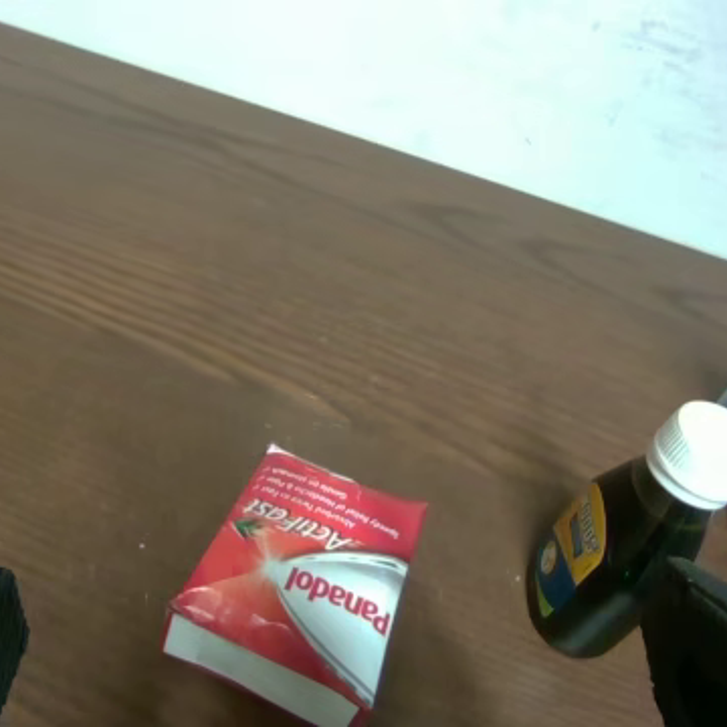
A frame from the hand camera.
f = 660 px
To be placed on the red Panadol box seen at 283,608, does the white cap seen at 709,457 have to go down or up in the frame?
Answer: Down.
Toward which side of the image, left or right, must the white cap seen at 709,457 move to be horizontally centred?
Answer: Left.
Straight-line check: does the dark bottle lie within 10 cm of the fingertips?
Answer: Nope.
